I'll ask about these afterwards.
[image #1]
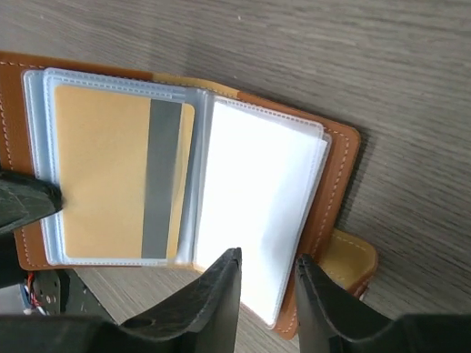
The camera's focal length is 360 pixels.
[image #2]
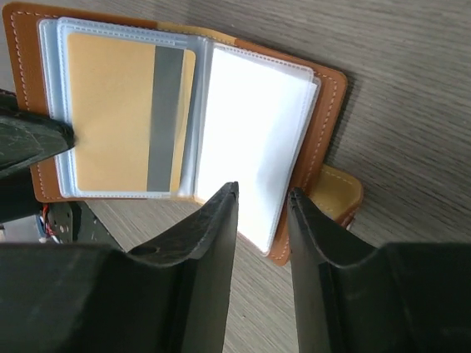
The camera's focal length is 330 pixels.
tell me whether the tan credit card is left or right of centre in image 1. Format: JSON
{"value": "left"}
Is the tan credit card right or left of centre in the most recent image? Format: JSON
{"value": "left"}
